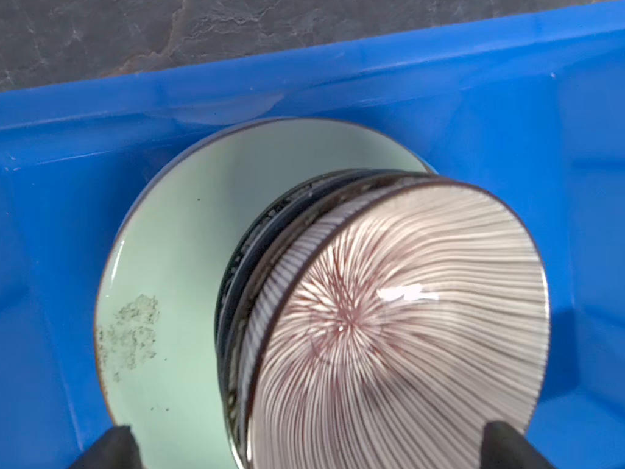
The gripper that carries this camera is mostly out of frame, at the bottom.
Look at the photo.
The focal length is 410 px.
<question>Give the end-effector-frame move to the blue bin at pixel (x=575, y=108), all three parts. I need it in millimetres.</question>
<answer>Right by 179 mm, up by 27 mm, forward by 200 mm</answer>
